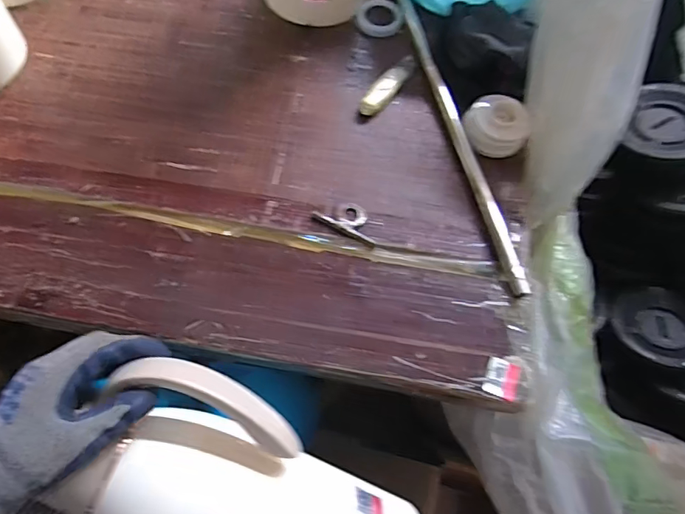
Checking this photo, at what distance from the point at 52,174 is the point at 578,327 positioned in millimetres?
574

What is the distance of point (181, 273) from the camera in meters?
0.457

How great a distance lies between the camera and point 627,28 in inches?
18.98

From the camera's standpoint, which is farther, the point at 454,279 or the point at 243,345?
the point at 454,279

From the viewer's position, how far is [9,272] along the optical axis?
424 millimetres

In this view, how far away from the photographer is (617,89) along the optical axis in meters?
0.509

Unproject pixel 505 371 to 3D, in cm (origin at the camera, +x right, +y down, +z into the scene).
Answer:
(14.8, 10.7, 47.4)

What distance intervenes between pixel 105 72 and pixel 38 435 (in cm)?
43.4

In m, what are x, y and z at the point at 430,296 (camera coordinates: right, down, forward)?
(0.085, 0.039, 0.497)

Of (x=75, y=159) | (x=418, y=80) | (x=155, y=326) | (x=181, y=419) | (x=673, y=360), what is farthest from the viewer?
(x=673, y=360)

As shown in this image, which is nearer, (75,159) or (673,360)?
(75,159)

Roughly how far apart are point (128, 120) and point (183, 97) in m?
0.069

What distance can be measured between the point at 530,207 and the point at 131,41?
1.668 ft

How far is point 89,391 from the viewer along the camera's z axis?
12.02 inches

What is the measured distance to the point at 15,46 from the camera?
50.9cm

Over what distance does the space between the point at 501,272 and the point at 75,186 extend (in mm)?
449

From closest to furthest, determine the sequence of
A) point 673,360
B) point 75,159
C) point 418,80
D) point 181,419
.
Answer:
1. point 181,419
2. point 75,159
3. point 418,80
4. point 673,360

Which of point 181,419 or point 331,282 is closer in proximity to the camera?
point 181,419

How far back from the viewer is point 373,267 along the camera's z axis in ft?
1.640

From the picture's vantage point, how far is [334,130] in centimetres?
55.3

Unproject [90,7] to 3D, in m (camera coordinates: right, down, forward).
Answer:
(-0.319, -0.317, 0.569)

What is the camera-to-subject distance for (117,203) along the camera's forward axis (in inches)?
18.57

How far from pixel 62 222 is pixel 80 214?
0.019 metres
